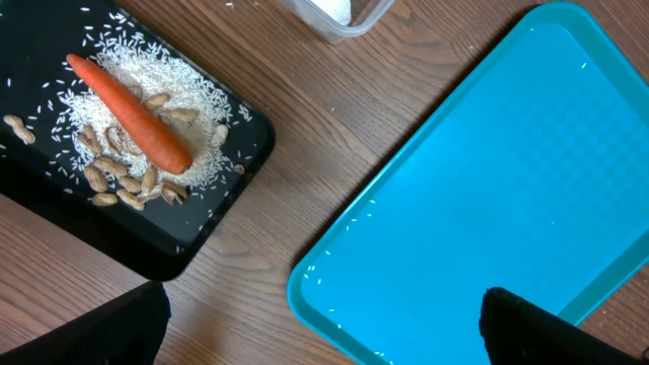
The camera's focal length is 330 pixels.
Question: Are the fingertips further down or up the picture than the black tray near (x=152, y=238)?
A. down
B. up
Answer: A. down

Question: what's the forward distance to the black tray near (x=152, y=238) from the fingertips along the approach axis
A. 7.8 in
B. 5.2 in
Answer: A. 7.8 in

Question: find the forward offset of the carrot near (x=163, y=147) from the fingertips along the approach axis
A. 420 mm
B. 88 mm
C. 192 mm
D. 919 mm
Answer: C. 192 mm

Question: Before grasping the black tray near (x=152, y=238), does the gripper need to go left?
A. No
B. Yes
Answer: B. Yes

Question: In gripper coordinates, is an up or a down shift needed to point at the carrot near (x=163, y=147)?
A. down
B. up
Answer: A. down

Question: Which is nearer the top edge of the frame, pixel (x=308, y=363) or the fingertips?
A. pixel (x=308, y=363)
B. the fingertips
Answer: B. the fingertips

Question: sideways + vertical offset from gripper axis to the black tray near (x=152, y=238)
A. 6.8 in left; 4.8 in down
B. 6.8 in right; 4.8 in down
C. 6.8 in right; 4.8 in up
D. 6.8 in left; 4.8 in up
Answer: A. 6.8 in left; 4.8 in down

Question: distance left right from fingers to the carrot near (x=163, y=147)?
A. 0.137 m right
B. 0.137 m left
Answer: B. 0.137 m left

